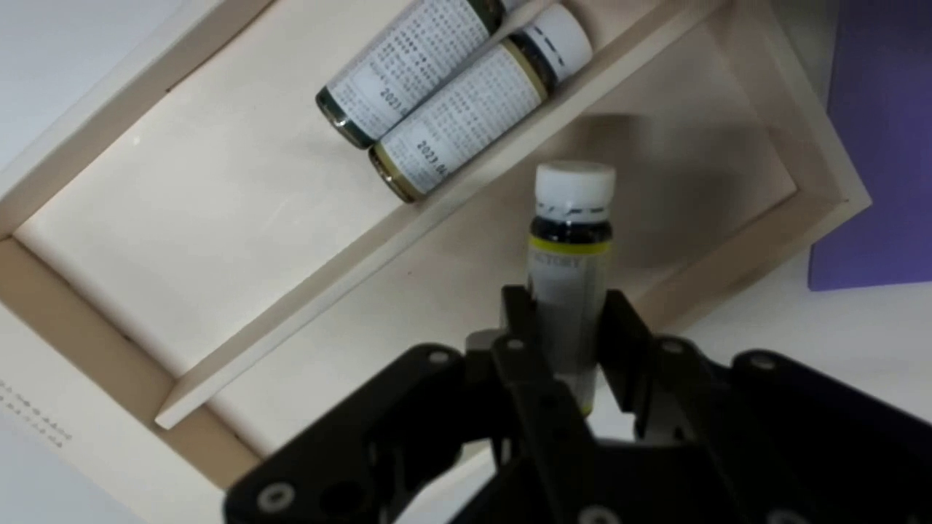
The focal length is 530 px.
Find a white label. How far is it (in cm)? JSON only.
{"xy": [438, 31], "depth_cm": 16.6}
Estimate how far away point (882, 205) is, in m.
0.217
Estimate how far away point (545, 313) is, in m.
0.159
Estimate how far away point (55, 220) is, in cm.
19.9
